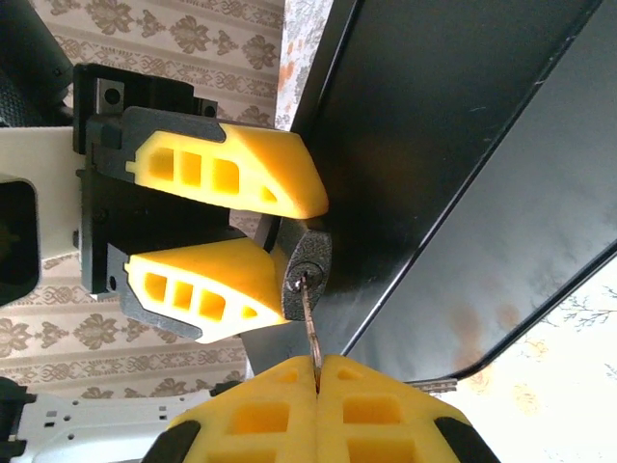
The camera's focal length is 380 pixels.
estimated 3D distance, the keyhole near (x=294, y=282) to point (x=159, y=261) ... 5 centimeters
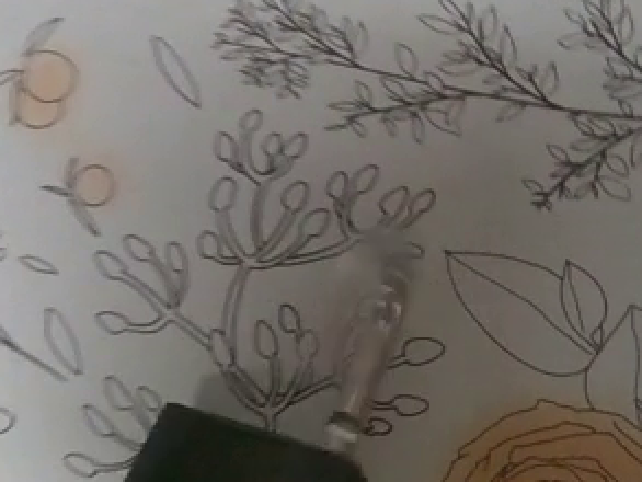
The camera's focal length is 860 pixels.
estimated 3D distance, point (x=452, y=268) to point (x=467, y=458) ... 3 centimeters
